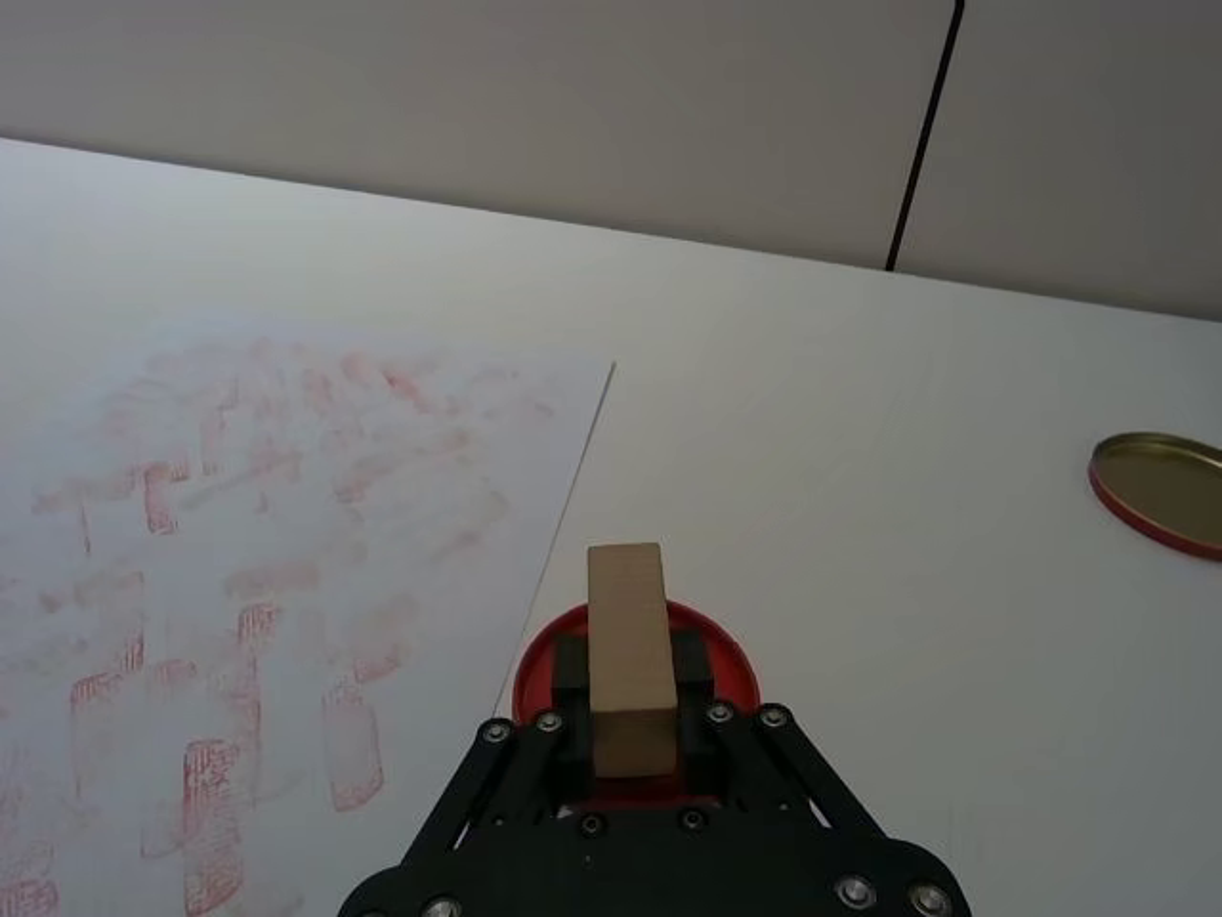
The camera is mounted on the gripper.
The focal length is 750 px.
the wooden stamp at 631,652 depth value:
16 cm
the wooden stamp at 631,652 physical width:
2 cm
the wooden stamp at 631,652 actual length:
5 cm
